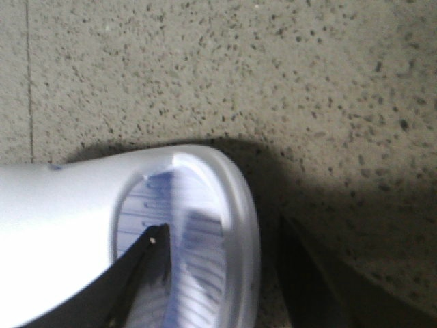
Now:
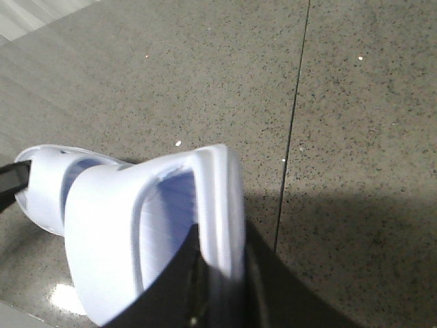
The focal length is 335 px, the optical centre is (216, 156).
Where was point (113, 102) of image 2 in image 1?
out of view
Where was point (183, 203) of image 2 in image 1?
moved
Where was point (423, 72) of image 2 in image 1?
[163, 24]
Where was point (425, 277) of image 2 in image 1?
out of view
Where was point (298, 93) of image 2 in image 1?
[32, 81]
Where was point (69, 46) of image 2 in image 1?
out of view
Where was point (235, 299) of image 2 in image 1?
moved
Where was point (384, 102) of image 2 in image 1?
[122, 92]
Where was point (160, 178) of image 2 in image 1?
moved
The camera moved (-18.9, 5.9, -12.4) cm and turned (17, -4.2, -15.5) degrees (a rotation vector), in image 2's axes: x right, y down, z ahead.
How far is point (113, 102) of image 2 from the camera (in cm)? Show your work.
Match in image 1: out of view, so can't triangulate
Estimated depth: about 57.2 cm
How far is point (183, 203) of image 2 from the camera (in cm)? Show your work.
Match in image 1: it moved, so can't triangulate
Estimated depth: about 14.1 cm
